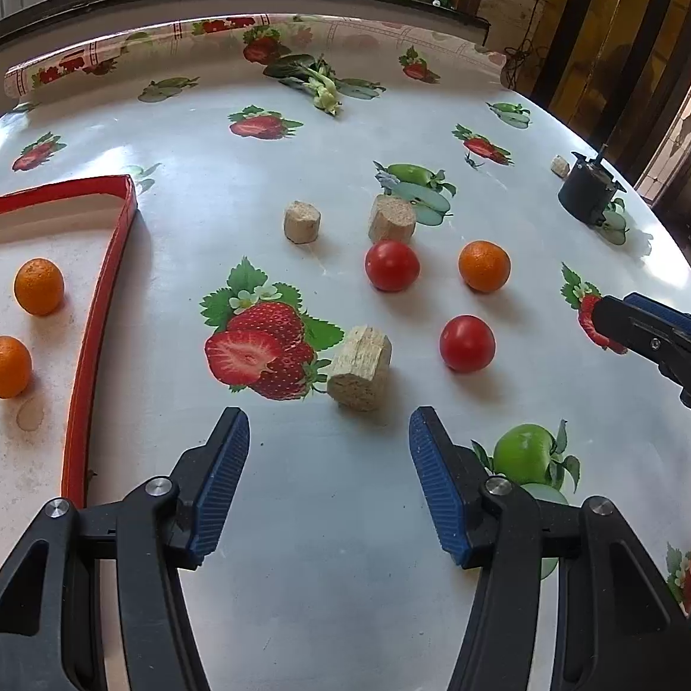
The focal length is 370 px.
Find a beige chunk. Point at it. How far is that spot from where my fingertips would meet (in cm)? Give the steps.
Where the fingertips would meet: at (327, 415), depth ≈ 13.1 cm
Beige chunk: at (357, 369), depth ≈ 16.6 cm
Ahead = object depth - fingertip depth = 16.6 - 13.1 = 3.5 cm
Right of the fingertips ≈ 1.4 cm
Down from the fingertips ≈ -1.2 cm
Total distance = sqrt(ahead^2 + right^2 + down^2) = sqrt(3.5^2 + 1.4^2 + (-1.2)^2) = 4.0 cm
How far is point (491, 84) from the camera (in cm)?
55.9
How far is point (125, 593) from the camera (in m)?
0.04
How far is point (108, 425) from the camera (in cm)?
15.6
